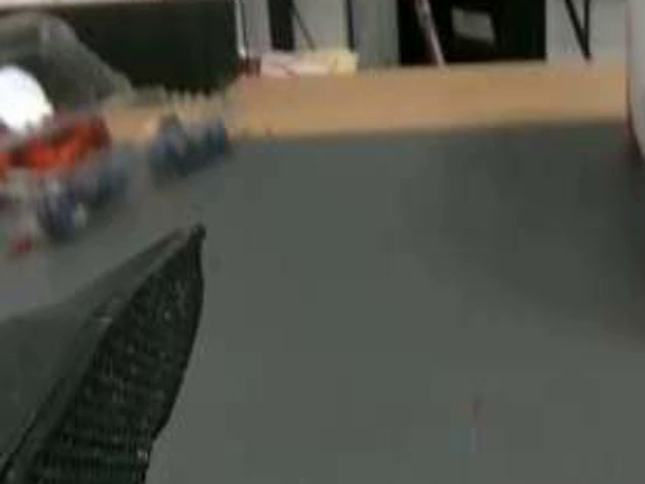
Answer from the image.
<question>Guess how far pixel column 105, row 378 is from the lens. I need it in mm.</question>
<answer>98</answer>
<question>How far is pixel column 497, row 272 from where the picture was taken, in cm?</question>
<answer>36.1</answer>
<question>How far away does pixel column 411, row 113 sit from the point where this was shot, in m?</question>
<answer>0.656</answer>
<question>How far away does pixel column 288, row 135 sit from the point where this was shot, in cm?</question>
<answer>63.1</answer>
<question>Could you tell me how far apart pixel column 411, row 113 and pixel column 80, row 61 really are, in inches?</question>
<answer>10.8</answer>
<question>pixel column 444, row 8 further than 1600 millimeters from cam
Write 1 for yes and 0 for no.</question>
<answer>1</answer>
